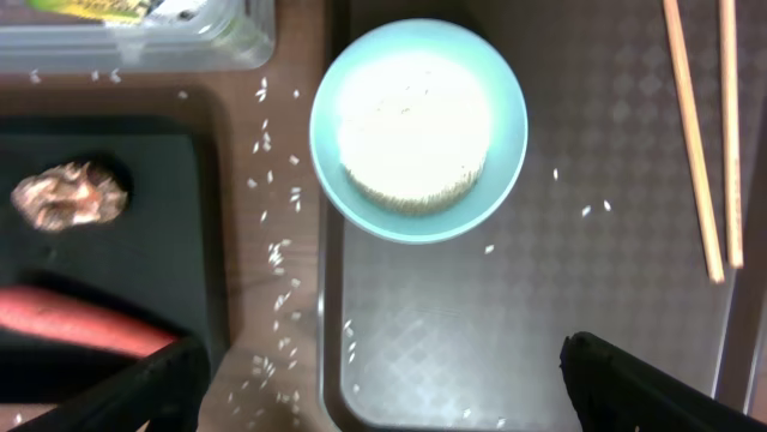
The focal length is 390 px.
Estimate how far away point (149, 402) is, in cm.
7.2
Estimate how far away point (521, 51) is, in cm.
25.1
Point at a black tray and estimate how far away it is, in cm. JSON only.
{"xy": [461, 316], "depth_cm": 27.7}
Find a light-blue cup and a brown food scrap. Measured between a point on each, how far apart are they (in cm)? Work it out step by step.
Light-blue cup: at (435, 36), depth: about 21.2 cm
Brown food scrap: at (70, 197), depth: about 25.1 cm
Offset in the image plane: about 24.8 cm
Depth offset = 25.1 - 21.2 = 3.9 cm
Straight-line distance = sqrt(offset in the image plane^2 + depth offset^2) = sqrt(24.8^2 + 3.9^2) = 25.1 cm
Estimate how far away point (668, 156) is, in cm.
25.6
